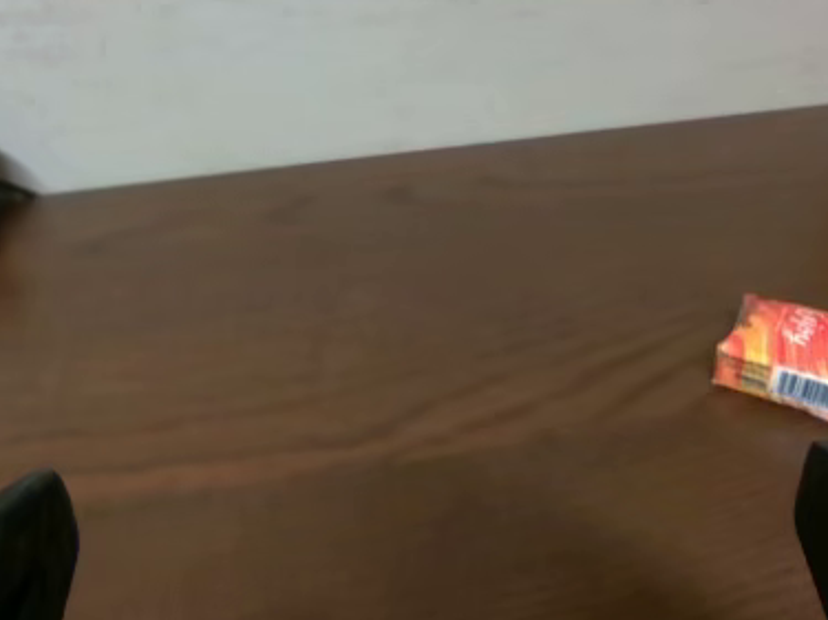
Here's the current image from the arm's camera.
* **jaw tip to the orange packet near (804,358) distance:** 30 centimeters.
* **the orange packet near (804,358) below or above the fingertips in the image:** Above.
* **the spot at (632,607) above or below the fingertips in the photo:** Below.
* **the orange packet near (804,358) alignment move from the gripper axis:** Right: 18 centimeters, then down: 11 centimeters.
